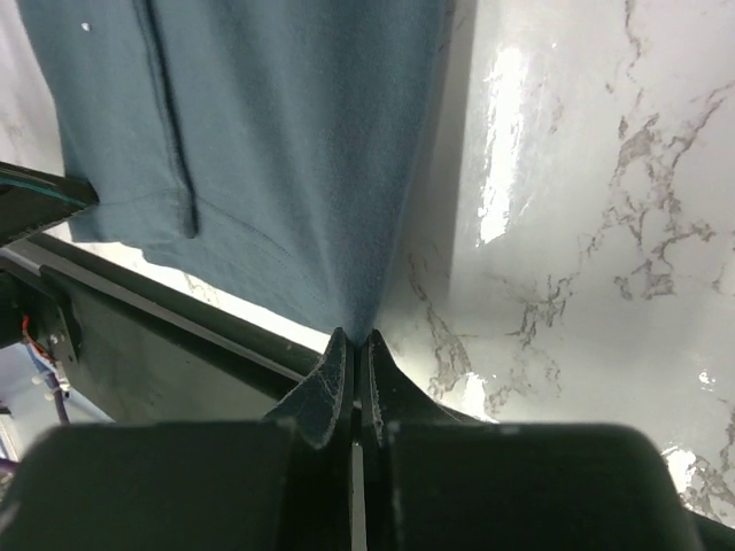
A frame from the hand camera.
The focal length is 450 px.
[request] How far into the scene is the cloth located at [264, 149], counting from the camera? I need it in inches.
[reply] 6.2 inches
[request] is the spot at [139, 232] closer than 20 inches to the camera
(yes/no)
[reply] yes
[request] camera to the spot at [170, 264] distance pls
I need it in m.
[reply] 0.228 metres
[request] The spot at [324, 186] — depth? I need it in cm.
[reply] 13.8 centimetres
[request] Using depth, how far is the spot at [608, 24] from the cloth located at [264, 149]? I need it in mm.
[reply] 108 millimetres
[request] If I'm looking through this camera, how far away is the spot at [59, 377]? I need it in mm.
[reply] 412 millimetres
